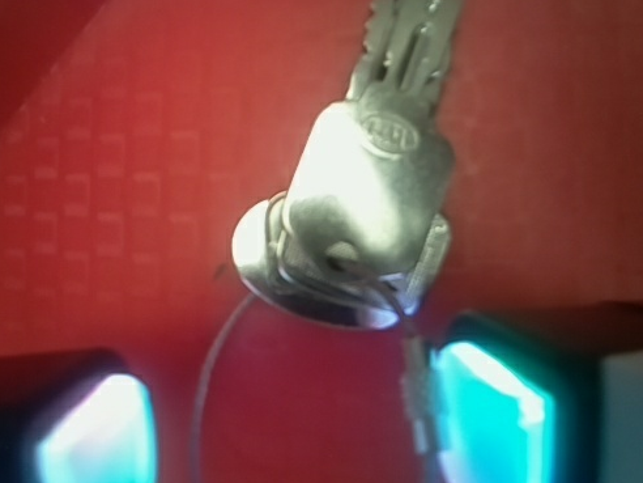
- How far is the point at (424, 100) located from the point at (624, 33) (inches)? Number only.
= 1.5
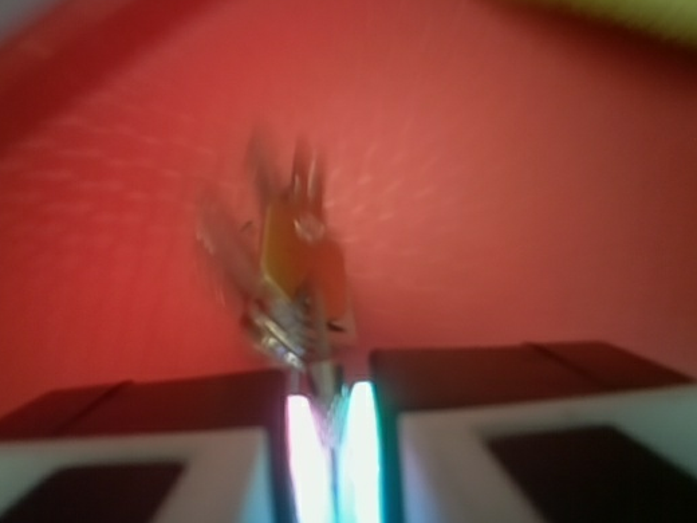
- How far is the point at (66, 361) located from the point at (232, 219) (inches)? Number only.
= 2.3
